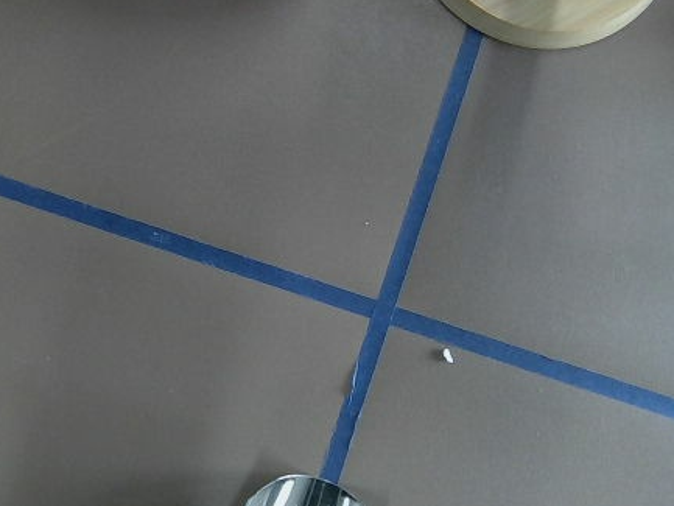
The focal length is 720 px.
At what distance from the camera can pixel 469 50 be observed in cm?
38.4

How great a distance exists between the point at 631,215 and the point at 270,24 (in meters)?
0.214

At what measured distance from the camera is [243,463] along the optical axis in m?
0.355

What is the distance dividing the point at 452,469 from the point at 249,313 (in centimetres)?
12.9

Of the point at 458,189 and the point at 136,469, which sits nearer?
the point at 136,469

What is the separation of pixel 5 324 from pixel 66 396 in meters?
0.047

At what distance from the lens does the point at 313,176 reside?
1.217 ft

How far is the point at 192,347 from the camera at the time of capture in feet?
1.174

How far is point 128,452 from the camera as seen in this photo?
351 mm

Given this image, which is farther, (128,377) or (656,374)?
(656,374)

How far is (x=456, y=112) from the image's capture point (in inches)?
14.99

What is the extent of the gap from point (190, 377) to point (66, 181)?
0.117 metres

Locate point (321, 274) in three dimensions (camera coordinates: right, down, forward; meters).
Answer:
(-0.008, 0.011, 0.367)

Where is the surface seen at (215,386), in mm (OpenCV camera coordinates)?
(-61, 67, 357)

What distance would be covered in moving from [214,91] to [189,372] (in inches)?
5.68

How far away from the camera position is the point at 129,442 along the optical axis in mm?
351

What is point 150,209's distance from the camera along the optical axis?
362mm

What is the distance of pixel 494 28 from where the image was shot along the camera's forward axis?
381 mm

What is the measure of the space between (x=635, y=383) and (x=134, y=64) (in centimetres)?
30.6

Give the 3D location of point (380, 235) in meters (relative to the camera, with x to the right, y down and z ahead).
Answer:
(0.022, -0.009, 0.371)
